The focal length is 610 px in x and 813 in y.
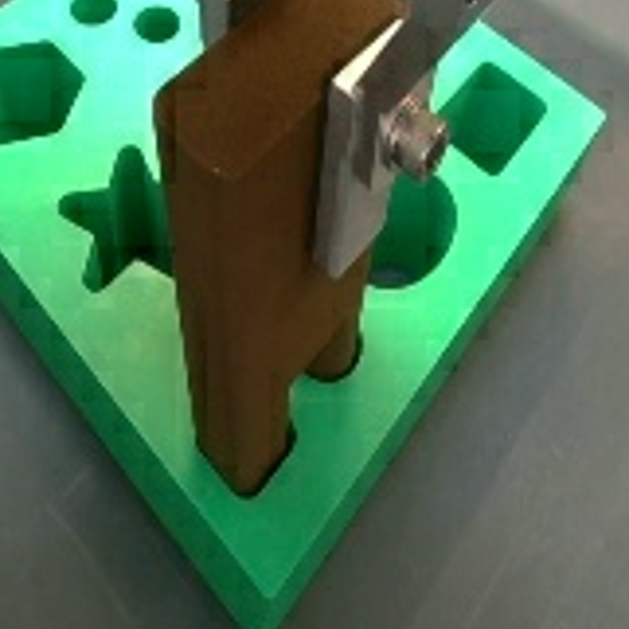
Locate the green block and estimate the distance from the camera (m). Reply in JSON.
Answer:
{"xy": [1, 181], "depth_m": 0.227}

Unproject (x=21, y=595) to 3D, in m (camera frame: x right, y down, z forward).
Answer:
(-0.105, 0.076, 0.210)

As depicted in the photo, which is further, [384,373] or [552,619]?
[552,619]

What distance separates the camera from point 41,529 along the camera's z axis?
0.22 m

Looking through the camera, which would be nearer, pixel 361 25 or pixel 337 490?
pixel 361 25

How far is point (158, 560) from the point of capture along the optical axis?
22.3 cm

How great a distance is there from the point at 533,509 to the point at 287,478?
118 mm

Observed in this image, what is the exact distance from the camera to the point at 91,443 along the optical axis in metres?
0.24

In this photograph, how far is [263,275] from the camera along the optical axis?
13.4 centimetres

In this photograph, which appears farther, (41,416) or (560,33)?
(560,33)

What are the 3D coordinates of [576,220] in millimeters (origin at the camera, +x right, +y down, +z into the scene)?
(136, -37, 333)

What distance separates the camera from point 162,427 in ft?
0.64

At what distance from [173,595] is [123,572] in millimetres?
20

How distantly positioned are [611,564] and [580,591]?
17mm

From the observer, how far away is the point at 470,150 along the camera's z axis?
328mm

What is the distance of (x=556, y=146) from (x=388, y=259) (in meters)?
0.08

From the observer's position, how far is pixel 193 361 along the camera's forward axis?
0.515ft

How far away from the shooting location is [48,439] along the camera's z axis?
237 millimetres
